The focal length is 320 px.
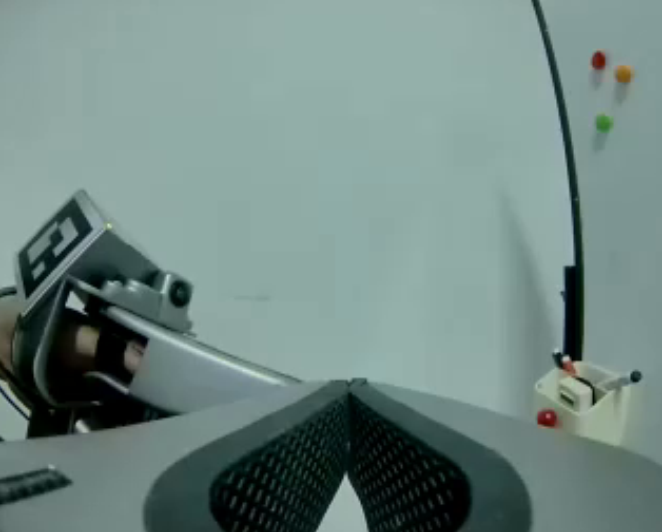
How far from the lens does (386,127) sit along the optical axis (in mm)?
840

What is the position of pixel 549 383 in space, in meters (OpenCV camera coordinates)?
(0.342, 0.199, 0.442)

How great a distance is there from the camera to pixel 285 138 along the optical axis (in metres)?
0.825

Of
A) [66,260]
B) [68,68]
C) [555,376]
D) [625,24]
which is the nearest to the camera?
[66,260]

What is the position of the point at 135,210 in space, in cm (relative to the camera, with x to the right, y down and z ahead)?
(-54.3, -14.0, 80.7)

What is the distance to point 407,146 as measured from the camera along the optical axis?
2.778ft

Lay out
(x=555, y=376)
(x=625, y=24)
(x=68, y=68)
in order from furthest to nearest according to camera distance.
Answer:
(x=68, y=68) > (x=555, y=376) > (x=625, y=24)

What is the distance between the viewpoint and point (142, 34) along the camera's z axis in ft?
2.536

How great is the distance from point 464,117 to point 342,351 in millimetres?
778

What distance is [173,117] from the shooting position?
799 mm

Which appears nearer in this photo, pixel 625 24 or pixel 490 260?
pixel 625 24

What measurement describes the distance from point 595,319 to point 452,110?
71.2 cm

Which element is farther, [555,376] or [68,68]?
[68,68]

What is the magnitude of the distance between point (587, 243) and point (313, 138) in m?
0.698

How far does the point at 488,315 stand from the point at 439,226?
306 mm

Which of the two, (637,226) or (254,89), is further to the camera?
(254,89)

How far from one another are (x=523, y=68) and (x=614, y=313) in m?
0.927

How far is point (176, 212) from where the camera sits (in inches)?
32.13

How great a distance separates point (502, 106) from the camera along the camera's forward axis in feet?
2.816

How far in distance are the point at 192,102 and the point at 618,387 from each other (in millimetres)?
1115

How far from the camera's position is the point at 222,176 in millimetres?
820

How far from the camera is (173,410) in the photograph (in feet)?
0.437

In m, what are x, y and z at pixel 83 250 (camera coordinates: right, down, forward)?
(-0.131, -0.004, 0.148)
